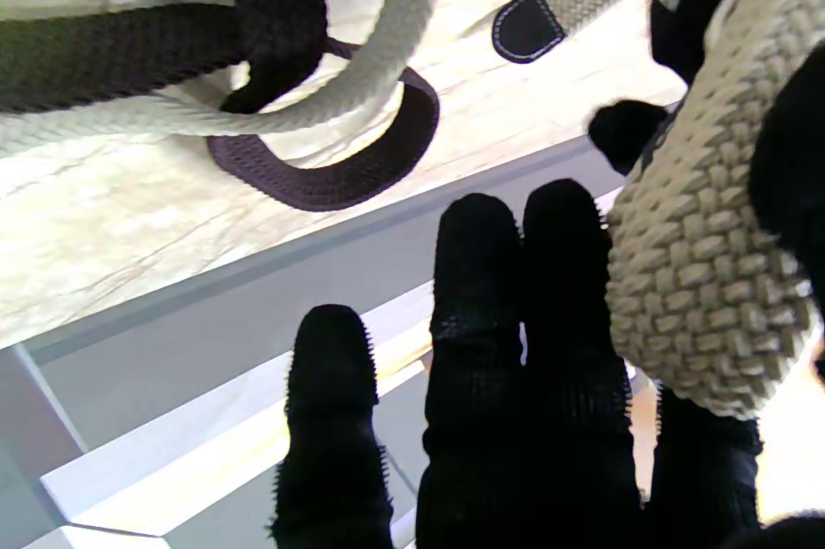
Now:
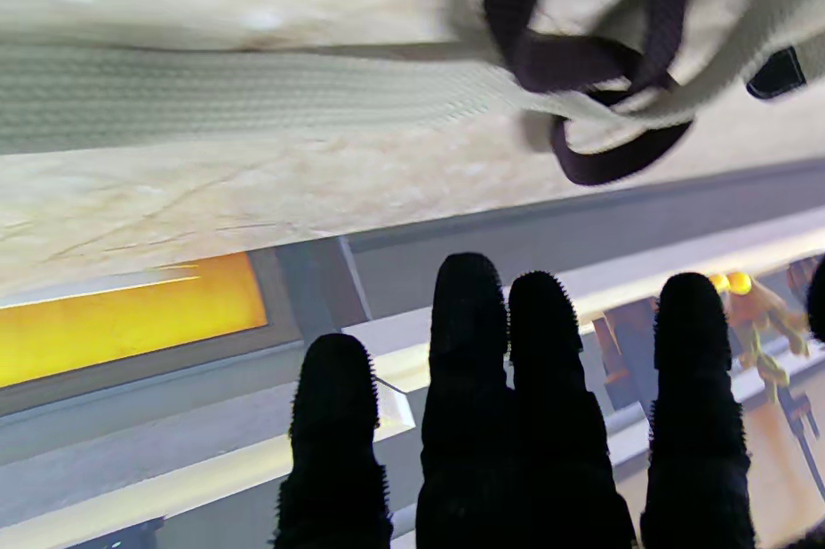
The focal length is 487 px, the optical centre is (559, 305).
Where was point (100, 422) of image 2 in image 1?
out of view
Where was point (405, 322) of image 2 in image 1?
[146, 438]
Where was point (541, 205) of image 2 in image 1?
[324, 234]
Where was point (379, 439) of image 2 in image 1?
out of view
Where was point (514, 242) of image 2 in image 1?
[294, 288]
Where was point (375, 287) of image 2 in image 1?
[87, 402]
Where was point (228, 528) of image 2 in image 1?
out of view
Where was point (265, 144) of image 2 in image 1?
out of view
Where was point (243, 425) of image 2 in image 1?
out of view
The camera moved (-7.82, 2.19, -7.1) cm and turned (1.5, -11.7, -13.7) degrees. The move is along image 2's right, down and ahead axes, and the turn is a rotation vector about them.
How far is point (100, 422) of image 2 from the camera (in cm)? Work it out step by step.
Match in image 1: out of view, so can't triangulate
Depth by eye ≈ 32.3 cm
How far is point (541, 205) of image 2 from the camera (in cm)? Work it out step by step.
Match in image 1: (324, 234)
Lens distortion: small
With the camera's turn undone = (324, 234) rotated by (-1.5, 11.7, 13.7) degrees = (457, 213)
Parallax in x = 457 - 541 = -84 px
Pixels from centre = 457 - 559 = -102 px
Depth = (focal length × move right - pixels from centre × move ahead) / parallax = (487 × (-7.82) - (-102) × (-7.1)) / (-84) = (-3808.34 - 724.2) / (-84) = -4532.54 / (-84) = 54.0 cm
